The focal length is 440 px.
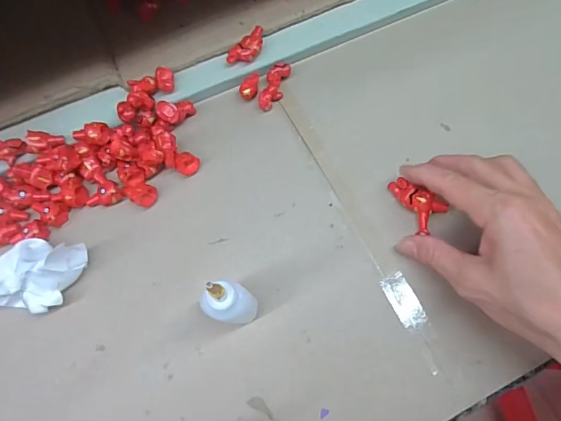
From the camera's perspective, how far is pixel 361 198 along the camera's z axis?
0.321 meters

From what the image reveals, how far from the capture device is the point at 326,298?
300mm

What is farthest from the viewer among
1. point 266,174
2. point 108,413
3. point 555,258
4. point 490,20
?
point 490,20

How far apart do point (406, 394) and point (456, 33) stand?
0.294 metres

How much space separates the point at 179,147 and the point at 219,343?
0.147 metres

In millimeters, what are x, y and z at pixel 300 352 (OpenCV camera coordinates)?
(13, 94, 286)

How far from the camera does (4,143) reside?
32.3 cm

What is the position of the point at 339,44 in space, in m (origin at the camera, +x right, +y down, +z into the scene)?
(0.049, -0.138, 0.364)

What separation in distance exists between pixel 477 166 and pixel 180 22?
0.844 ft

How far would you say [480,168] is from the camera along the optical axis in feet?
0.889

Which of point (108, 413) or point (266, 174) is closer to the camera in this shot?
point (108, 413)

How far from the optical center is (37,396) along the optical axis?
0.282 metres

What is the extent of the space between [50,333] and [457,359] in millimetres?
270

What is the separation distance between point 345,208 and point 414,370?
118mm

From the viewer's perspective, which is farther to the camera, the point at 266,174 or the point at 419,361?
the point at 266,174

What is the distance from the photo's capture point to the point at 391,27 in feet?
1.208

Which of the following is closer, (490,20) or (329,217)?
(329,217)

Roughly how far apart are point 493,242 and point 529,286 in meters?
0.029

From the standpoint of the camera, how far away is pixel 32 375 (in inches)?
11.31

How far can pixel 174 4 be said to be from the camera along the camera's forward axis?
360mm

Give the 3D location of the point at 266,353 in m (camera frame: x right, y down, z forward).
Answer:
(-0.009, 0.094, 0.285)

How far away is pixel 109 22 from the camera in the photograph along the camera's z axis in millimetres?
362

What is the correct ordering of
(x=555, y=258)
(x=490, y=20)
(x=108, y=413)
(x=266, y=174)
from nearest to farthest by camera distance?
(x=555, y=258) < (x=108, y=413) < (x=266, y=174) < (x=490, y=20)
